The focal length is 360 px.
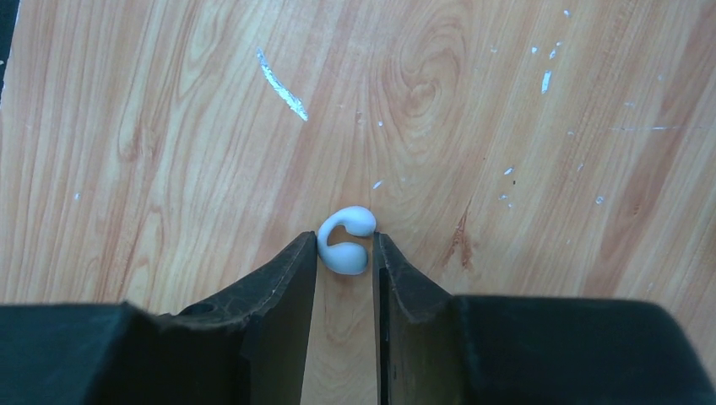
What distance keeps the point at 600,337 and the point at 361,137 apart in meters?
0.125

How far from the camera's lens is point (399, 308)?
0.074 m

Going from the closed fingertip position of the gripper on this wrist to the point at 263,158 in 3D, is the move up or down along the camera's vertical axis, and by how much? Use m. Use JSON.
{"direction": "up", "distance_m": 0.036}

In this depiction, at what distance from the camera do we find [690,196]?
5.86 inches

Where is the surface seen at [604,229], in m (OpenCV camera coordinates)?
(0.105, 0.012, 0.152)

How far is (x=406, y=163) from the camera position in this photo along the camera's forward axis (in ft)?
0.492

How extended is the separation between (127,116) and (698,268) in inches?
9.84

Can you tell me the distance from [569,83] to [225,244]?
0.157 m

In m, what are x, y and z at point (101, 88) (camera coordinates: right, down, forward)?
(-0.105, -0.047, 0.149)

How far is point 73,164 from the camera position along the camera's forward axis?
0.504 feet

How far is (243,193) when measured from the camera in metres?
0.153

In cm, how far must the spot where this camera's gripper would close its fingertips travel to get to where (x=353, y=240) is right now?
0.7

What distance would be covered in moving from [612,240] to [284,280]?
5.50 inches

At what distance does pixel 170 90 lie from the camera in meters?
0.148

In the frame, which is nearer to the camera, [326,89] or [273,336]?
[273,336]

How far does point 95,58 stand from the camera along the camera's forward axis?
0.484 feet

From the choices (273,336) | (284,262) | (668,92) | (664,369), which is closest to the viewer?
(664,369)

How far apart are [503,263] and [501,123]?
5.9 cm

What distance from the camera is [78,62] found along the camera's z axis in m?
0.148

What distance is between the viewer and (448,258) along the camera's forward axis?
0.155m

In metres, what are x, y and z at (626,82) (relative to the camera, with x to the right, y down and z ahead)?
(0.109, -0.047, 0.143)

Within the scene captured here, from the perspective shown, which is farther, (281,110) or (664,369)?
(281,110)

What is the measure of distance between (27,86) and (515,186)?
207 mm

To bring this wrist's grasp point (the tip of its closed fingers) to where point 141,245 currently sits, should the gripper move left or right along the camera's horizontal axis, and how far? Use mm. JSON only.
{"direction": "left", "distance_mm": 87}

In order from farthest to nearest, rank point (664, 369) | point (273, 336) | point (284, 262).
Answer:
point (284, 262) → point (273, 336) → point (664, 369)

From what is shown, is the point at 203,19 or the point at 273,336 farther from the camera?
the point at 203,19

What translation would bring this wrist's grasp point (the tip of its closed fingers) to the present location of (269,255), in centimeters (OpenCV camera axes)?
(-3.1, 0.6, 0.7)
